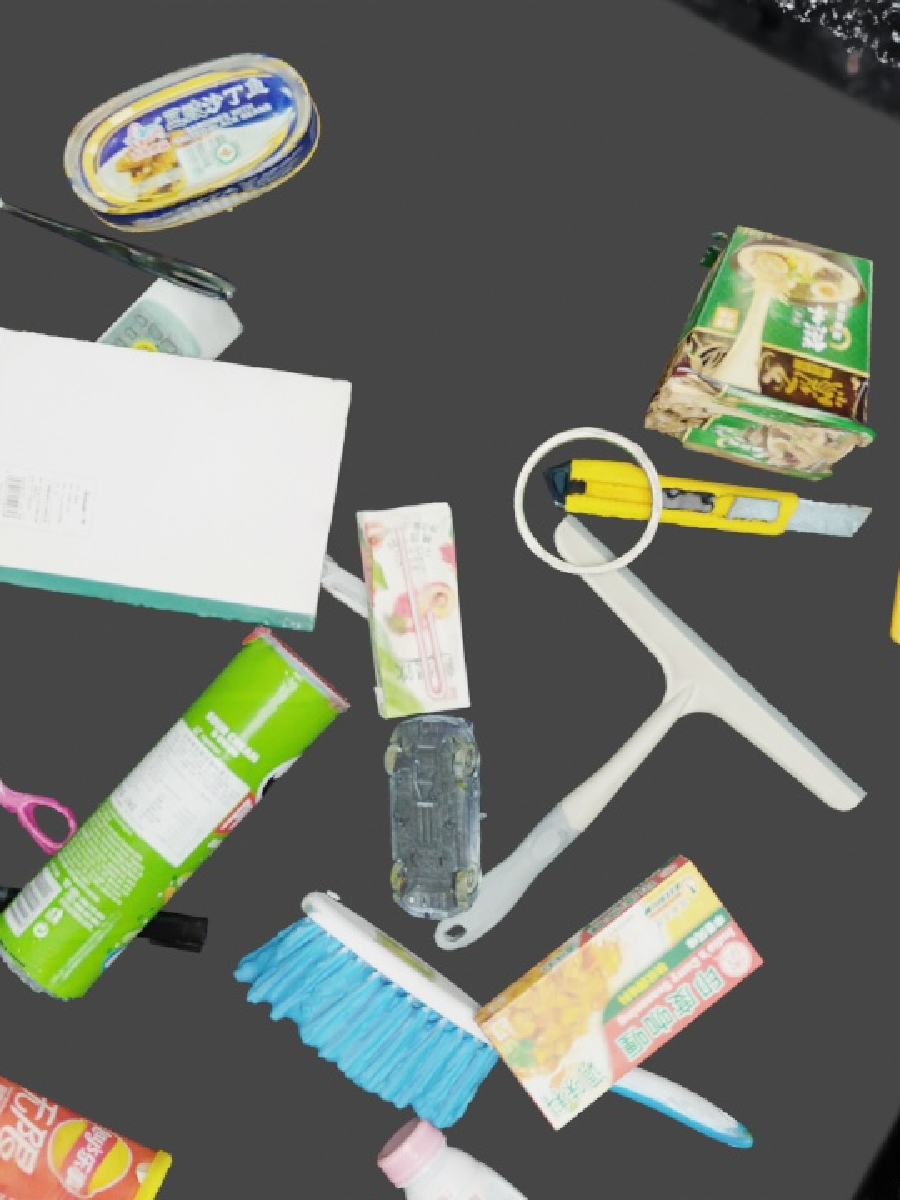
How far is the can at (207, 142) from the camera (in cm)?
88.7
